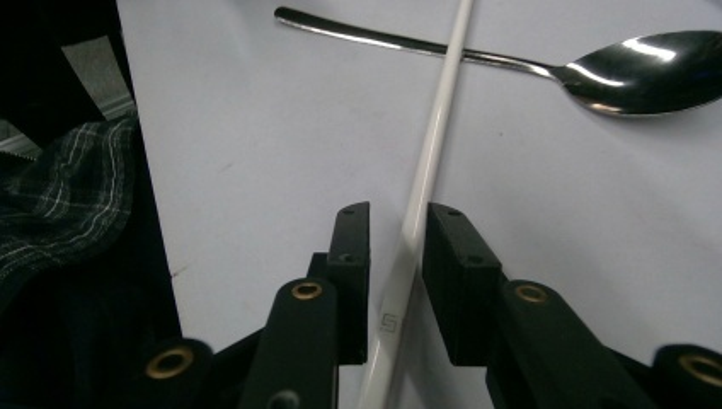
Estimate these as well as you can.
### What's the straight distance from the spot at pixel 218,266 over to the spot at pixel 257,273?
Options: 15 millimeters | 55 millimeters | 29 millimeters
15 millimeters

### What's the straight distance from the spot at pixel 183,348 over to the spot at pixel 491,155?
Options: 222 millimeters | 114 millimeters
114 millimeters

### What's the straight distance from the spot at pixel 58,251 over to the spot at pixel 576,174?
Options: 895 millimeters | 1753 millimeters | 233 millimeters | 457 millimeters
233 millimeters

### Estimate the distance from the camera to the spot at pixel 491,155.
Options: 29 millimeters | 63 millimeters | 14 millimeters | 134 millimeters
134 millimeters

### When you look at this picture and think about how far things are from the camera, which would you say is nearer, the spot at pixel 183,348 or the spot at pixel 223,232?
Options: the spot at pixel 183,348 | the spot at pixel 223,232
the spot at pixel 183,348

